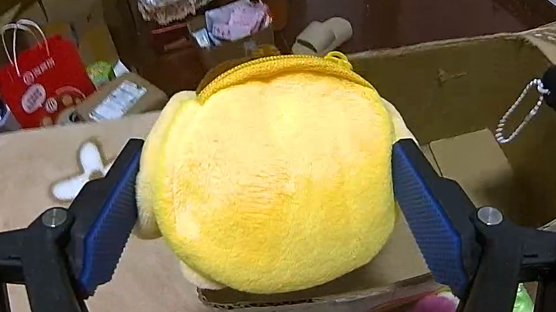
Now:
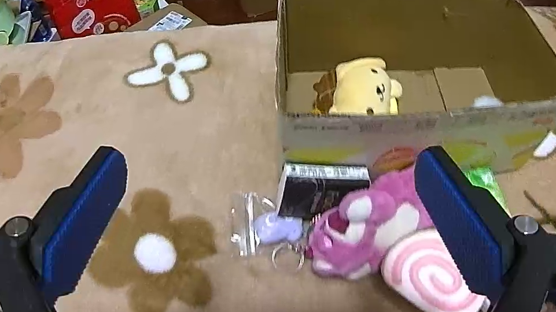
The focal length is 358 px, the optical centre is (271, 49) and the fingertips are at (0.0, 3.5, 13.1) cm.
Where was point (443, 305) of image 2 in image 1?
out of view
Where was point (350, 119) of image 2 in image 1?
[309, 303]
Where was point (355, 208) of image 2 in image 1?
out of view
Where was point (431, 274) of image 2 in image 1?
out of view
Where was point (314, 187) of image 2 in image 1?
out of view
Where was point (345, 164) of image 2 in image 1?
out of view
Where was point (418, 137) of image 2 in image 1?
[413, 290]
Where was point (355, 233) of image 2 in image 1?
out of view
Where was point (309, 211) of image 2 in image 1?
out of view
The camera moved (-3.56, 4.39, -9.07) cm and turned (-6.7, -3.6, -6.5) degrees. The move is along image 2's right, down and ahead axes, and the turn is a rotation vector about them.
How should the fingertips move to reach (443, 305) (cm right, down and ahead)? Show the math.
In image 1: out of view, so can't triangulate
Depth ≈ 16.5 cm
Right of the camera ≈ 11.1 cm
Down from the camera ≈ 16.5 cm
From the fingertips = (right, down, depth) − fingertips = (11.1, 16.5, 16.5) − (0.0, 3.5, 13.1) = (11.1, 13.0, 3.4) cm
Would closing now pinch that exact spot? no
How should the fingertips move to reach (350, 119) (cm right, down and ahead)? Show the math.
In image 1: (309, 303)
Lens distortion: too large to triangulate
Depth ≈ 21.4 cm
Right of the camera ≈ 4.9 cm
Down from the camera ≈ 4.3 cm
From the fingertips = (right, down, depth) − fingertips = (4.9, 4.3, 21.4) − (0.0, 3.5, 13.1) = (4.9, 0.8, 8.3) cm
Would closing now pinch that exact spot? no
